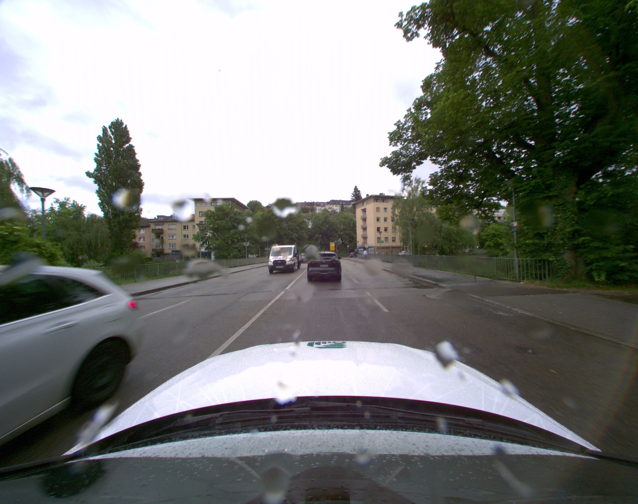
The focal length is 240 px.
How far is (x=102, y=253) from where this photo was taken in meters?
52.9

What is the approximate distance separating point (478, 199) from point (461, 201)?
96cm

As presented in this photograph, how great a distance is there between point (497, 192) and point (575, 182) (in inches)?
103

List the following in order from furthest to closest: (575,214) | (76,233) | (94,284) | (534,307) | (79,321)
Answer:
(76,233) > (575,214) > (534,307) > (94,284) > (79,321)

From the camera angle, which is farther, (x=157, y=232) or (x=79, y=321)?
(x=157, y=232)

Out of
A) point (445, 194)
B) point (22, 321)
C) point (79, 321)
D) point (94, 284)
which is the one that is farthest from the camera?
point (445, 194)

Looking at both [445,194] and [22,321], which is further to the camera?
[445,194]

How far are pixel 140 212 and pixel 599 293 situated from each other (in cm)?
7536

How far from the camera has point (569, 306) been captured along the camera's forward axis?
599cm

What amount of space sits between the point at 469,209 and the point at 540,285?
26.6ft

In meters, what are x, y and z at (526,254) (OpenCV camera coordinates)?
(8.47, 0.14, 9.97)

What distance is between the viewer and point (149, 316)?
3.21 metres

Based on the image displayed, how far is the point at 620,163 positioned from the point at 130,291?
14898 millimetres

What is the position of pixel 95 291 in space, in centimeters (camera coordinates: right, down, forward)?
(-252, 45, 263)

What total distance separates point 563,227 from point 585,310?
4965mm

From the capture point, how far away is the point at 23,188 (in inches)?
481

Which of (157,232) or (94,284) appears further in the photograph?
(157,232)

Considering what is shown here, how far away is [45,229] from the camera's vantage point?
9824 millimetres

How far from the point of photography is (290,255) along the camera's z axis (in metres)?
18.9

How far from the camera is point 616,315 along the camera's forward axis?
518 cm

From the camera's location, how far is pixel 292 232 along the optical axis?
6804cm

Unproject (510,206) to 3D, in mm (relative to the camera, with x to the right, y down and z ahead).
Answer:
(7894, -1840, 10097)

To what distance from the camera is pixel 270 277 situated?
1538cm
